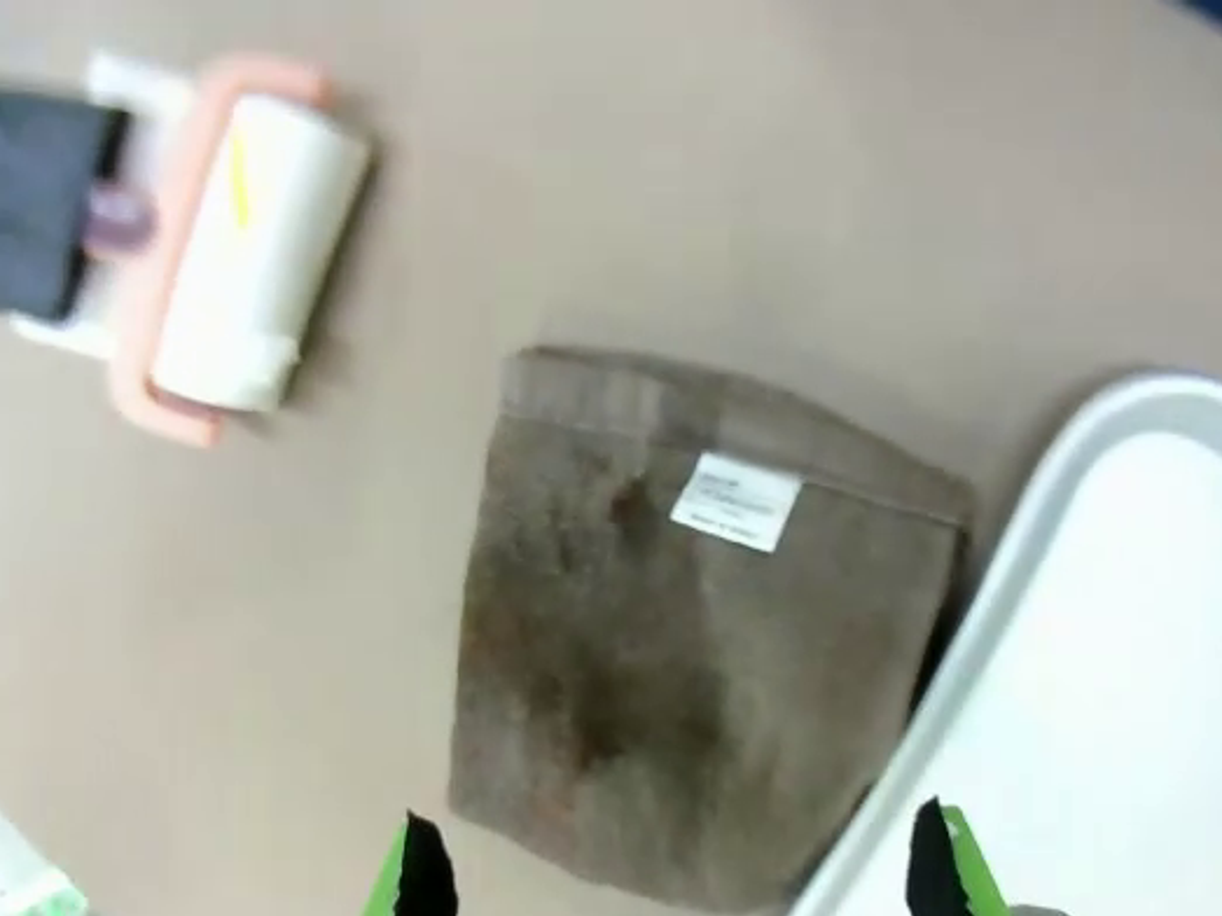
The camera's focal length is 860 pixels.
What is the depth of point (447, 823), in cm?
31.8
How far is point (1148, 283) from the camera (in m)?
0.22
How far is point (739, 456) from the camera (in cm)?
25.0
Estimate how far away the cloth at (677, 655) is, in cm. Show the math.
Physical size ≈ 17.0 cm
Edge pixels: (614, 883), (754, 384)
Size in pixels = √((754 − 614)² + (883 − 384)²) = 518 px
Distance = focal length × physical size / size in pixels = 860 × 17.0 / 518 = 28.2 cm
